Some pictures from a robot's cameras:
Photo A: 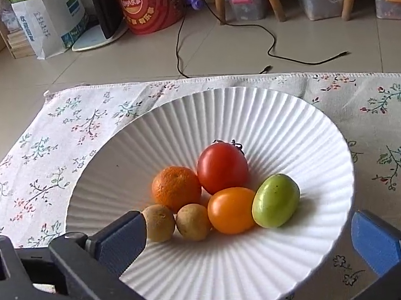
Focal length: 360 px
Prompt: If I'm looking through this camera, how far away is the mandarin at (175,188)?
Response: I'd say 24.6 cm.

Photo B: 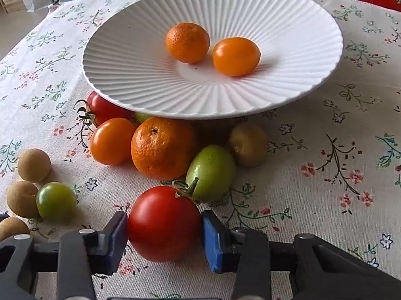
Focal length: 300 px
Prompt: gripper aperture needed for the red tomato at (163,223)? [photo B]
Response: I'd put it at 3.3 cm.

